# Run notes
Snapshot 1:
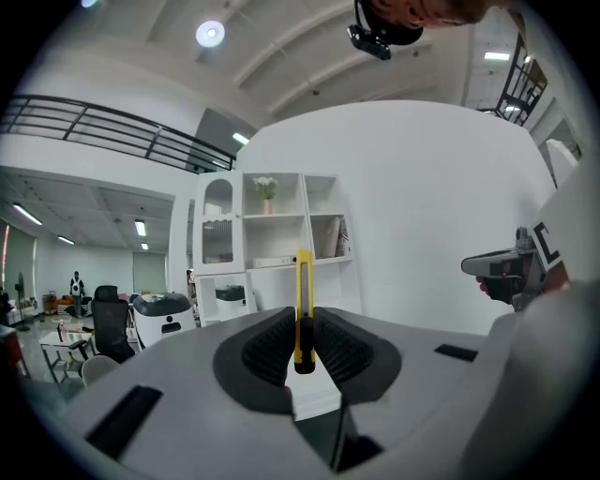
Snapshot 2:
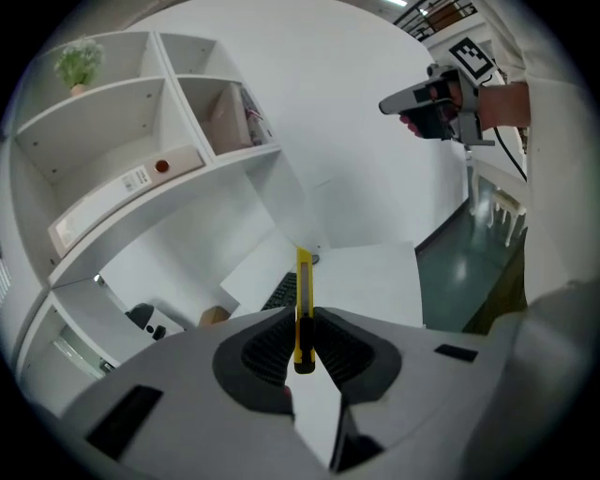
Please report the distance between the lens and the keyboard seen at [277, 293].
56.3 cm
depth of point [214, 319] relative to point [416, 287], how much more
44.5 cm
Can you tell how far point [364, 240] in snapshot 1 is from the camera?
109.7 cm
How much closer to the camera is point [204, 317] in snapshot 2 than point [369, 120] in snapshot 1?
27.2 cm
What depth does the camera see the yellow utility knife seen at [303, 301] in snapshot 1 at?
10.9 cm
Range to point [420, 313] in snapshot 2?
27.1 cm
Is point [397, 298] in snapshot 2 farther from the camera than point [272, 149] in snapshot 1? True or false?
False
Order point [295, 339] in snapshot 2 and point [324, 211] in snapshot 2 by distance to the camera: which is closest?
Point [295, 339] in snapshot 2
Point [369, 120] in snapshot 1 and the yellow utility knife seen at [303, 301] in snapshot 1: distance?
174.7 cm
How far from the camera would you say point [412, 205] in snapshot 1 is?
88.9 cm
